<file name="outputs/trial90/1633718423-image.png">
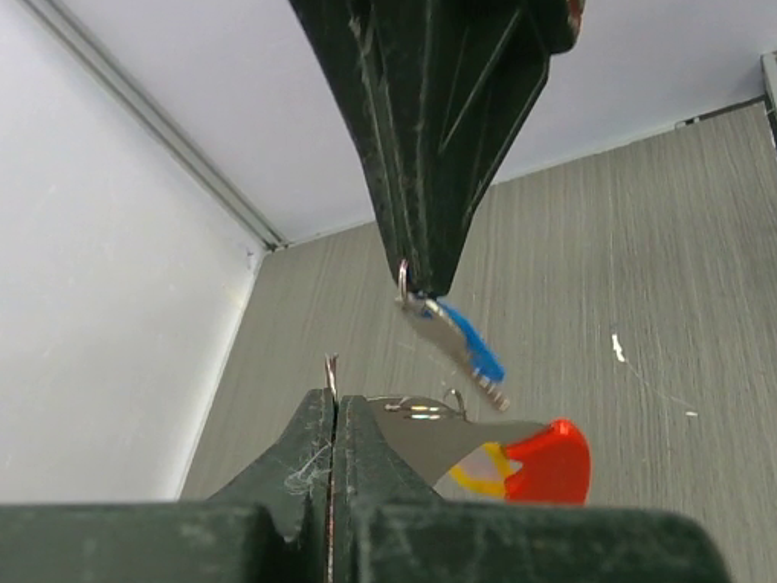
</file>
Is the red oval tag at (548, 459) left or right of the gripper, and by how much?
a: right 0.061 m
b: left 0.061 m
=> a
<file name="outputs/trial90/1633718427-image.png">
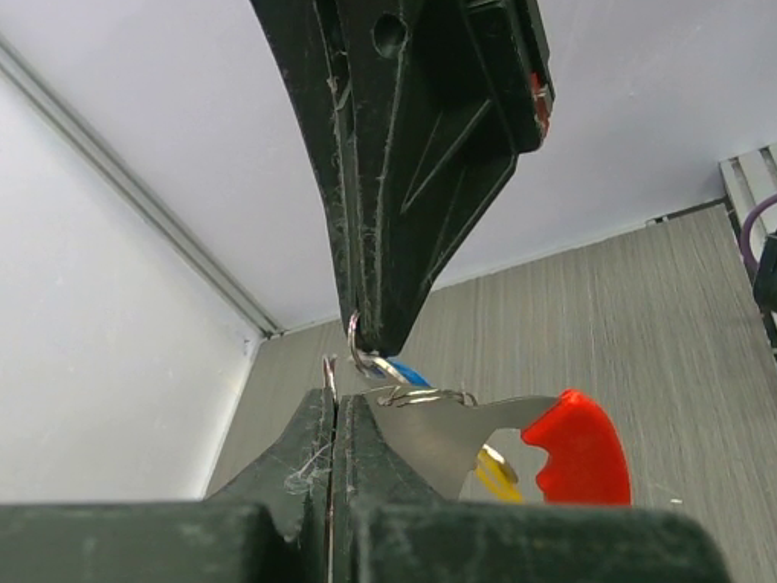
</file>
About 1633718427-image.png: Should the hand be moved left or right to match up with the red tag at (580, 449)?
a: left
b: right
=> b
